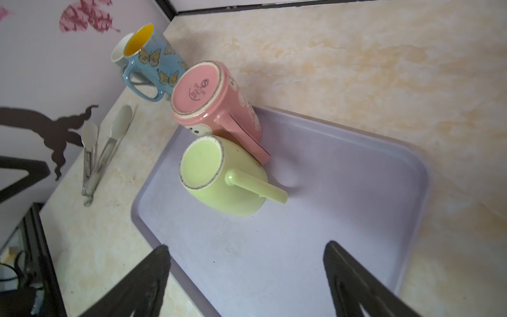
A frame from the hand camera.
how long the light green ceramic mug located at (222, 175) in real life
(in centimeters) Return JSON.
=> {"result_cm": 11.8}
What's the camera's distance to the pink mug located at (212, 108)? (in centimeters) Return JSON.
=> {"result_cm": 19.6}
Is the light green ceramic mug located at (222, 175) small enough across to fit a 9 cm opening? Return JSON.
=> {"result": true}
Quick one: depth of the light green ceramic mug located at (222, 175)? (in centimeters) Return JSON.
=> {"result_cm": 17.6}
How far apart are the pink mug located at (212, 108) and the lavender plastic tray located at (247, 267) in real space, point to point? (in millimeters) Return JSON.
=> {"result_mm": 188}
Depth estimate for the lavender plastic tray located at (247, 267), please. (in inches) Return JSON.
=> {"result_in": 8.9}
